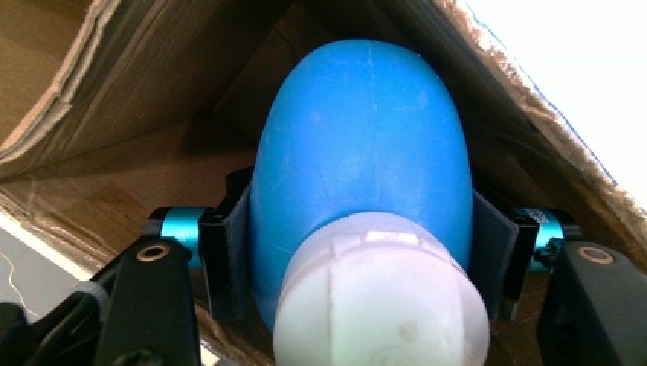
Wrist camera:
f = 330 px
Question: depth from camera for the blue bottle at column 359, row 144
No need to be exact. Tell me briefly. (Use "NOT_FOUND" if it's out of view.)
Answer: About 3 in.

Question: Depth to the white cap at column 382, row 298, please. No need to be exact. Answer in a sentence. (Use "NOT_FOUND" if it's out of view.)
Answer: It's about 2 in away.

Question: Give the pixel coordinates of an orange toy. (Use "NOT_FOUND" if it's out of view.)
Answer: NOT_FOUND

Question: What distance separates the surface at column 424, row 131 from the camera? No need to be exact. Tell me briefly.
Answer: About 3 in.

